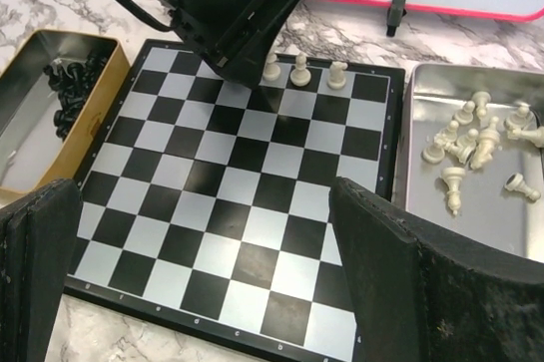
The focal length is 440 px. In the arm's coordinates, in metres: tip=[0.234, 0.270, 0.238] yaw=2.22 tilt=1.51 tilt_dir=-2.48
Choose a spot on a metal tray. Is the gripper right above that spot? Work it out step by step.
Metal tray: at (537, 229)
Where the gripper would land: (251, 324)
Error right in the picture ≈ 0.226 m
Error up in the picture ≈ 0.062 m
Picture right, in the arm's axes = (cos(yaw), sin(yaw)) = (cos(2.22), sin(2.22)) = (-0.605, 0.797)
Picture up, in the arm's axes = (-sin(yaw), cos(yaw)) = (-0.797, -0.605)
Move = error right · picture right + error up · picture up = 0.226 · (-0.605, 0.797) + 0.062 · (-0.797, -0.605) = (-0.186, 0.143) m
Goal = tip + move = (0.234, 0.270) + (-0.186, 0.143) = (0.048, 0.413) m
Distance to move = √((-0.186)² + 0.143²) = 0.235 m
Lined up (within 0.02 m)? 0.235 ≥ 0.02, so no
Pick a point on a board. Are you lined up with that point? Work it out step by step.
Board: at (208, 251)
Where the gripper would land: (251, 324)
Error right in the picture ≈ -0.031 m
Error up in the picture ≈ 0.056 m
Picture right, in the arm's axes = (cos(yaw), sin(yaw)) = (cos(2.22), sin(2.22)) = (-0.605, 0.797)
Picture up, in the arm's axes = (-sin(yaw), cos(yaw)) = (-0.797, -0.605)
Move = error right · picture right + error up · picture up = -0.031 · (-0.605, 0.797) + 0.056 · (-0.797, -0.605) = (-0.026, -0.059) m
Goal = tip + move = (0.234, 0.270) + (-0.026, -0.059) = (0.208, 0.211) m
Distance to move = √((-0.026)² + (-0.059)²) = 0.064 m
Lined up (within 0.02 m)? 0.064 ≥ 0.02, so no
